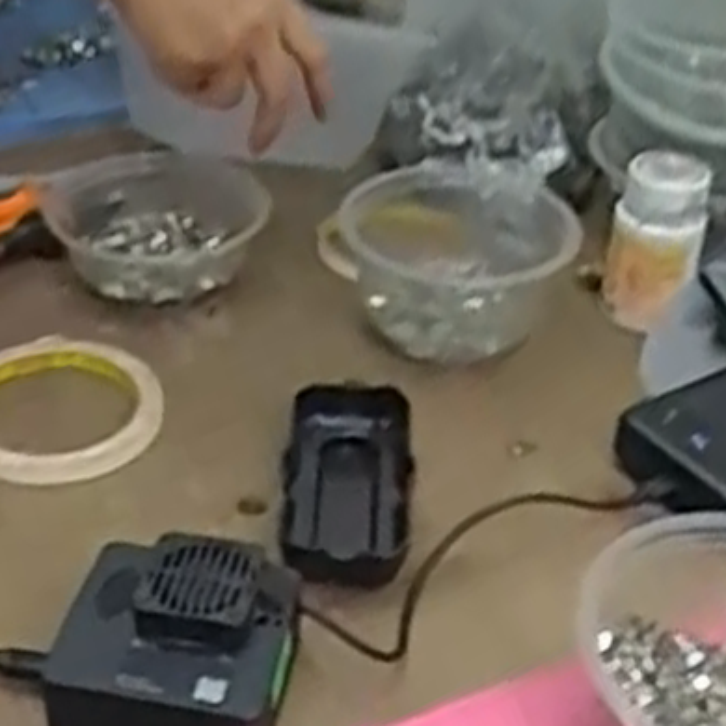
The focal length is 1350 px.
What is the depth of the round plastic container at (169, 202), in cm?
72.9
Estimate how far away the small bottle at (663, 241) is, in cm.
67.7
